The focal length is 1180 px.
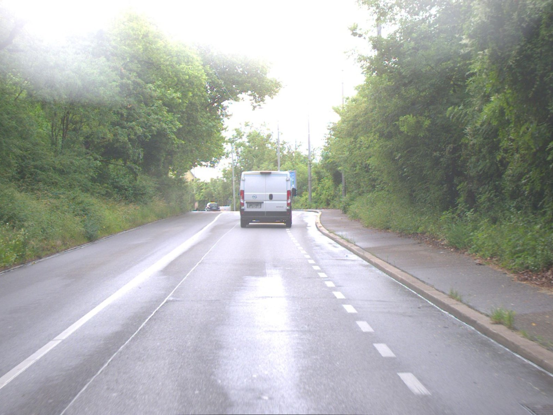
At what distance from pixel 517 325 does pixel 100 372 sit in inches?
178

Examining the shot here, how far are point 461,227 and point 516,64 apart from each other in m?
8.13

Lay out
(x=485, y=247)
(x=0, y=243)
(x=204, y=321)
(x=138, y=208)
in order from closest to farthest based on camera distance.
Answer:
(x=204, y=321), (x=485, y=247), (x=0, y=243), (x=138, y=208)

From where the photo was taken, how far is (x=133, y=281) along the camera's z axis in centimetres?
1981

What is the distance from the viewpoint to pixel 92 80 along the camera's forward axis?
139 ft

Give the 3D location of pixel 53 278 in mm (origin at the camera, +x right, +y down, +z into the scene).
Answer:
(-4099, 1291, 21706)

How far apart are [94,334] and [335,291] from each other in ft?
19.8

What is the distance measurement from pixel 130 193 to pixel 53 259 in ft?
103

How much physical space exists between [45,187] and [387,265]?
65.5 feet

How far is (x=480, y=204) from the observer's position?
2780 cm

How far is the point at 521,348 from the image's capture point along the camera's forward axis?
11.0m

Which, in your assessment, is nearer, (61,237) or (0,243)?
(0,243)

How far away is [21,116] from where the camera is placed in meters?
33.0

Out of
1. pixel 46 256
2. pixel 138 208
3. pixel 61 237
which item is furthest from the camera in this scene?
pixel 138 208

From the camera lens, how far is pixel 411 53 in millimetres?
27490

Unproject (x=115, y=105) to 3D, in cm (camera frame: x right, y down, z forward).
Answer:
(-712, -448, 5229)

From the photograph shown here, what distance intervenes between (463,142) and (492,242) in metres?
6.63

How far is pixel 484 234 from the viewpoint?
78.6 ft

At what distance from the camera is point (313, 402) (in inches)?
326

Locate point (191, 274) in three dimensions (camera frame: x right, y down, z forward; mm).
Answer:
(-1499, 1168, 20803)

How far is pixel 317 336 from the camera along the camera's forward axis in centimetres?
1208

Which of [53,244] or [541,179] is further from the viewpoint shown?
[53,244]

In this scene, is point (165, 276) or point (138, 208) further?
point (138, 208)
